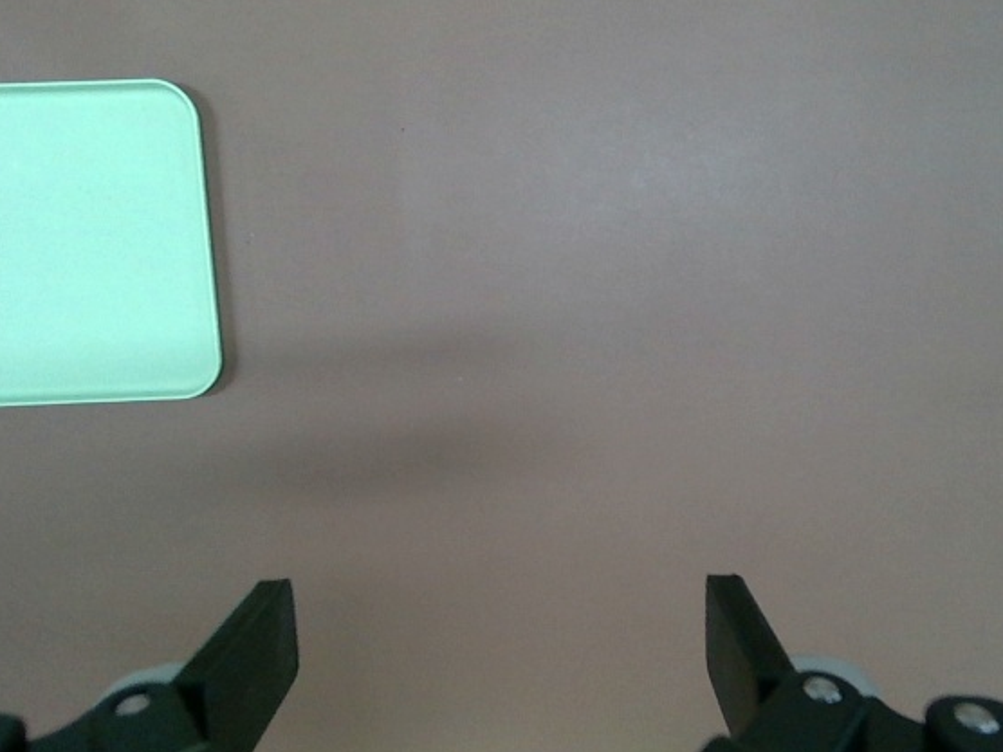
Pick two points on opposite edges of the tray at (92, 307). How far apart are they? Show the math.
Real size: about 26.6 cm
Edges: (83, 83), (94, 400)
Size in the image = sqrt((94 - 83)^2 + (400 - 83)^2) = 317 px
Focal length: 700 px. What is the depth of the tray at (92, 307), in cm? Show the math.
Depth = focal length * real size / size in the image = 700 * 26.6 / 317 = 58.7 cm
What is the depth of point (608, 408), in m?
0.61
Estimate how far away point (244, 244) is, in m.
0.59
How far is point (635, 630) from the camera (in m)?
0.64
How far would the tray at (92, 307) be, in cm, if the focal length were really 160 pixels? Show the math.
Depth = focal length * real size / size in the image = 160 * 26.6 / 317 = 13.4 cm
